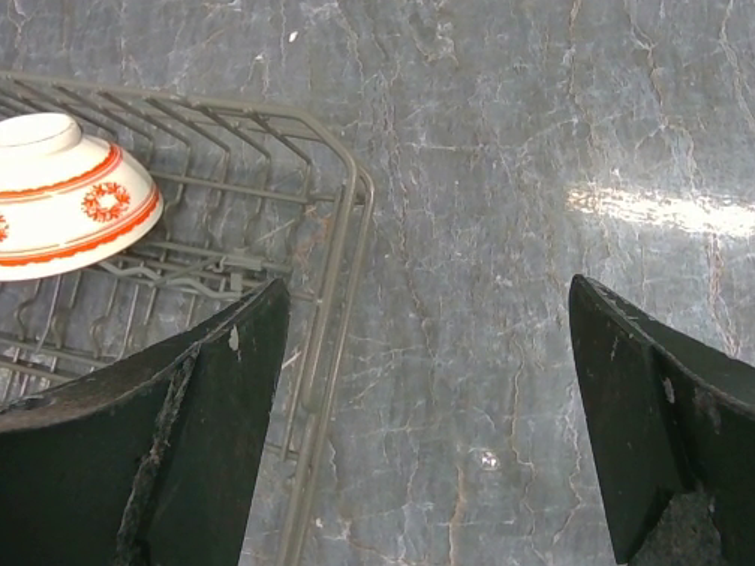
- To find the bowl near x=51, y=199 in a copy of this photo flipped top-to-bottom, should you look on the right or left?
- Left
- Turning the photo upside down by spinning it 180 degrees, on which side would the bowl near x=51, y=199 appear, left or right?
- Right
